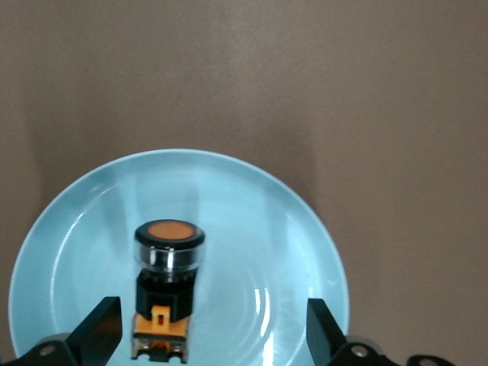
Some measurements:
Should the gripper go up or down in the onboard camera view so it's aimed squarely at the switch at pixel (166,282)?
Answer:
Nudge it up.
what's the in-plane offset to the plate at pixel (280,242) from the tool tip's line
(Unit: cm)
Answer:
Shift it 3.8 cm to the right and 3.4 cm up.
what is distance of the plate at pixel (280,242) to the camera
(Unit: cm)
Answer:
The camera is 18.5 cm from the plate at pixel (280,242).
Depth of the switch at pixel (166,282) from the viewer in cm?
Answer:
I'd estimate 15.3 cm.
left/right distance from the fingertips to the switch at pixel (166,282)
(Unit: cm)
Answer:
For the switch at pixel (166,282): 2.2 cm to the left.
